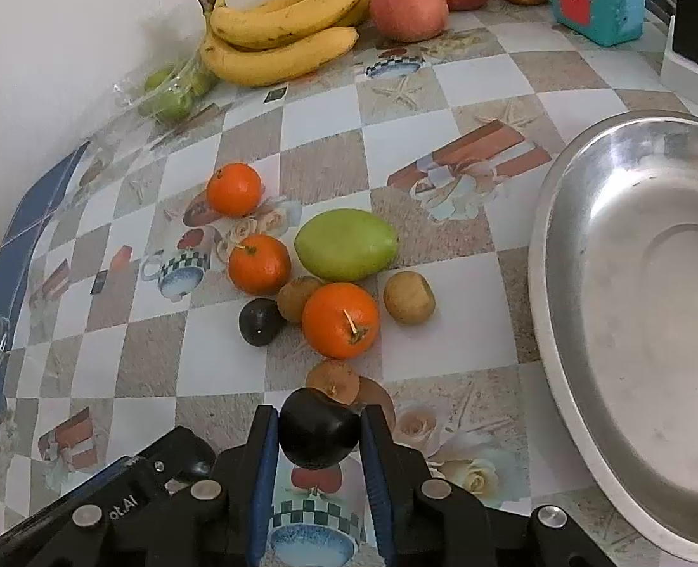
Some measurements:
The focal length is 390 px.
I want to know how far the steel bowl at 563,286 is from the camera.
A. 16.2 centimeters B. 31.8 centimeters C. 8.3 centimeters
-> A. 16.2 centimeters
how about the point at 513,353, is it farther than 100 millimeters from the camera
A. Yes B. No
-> A. Yes
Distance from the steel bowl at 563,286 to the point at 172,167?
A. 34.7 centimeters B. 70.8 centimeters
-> A. 34.7 centimeters
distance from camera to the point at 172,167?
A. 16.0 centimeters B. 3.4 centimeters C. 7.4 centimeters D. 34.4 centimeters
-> D. 34.4 centimeters
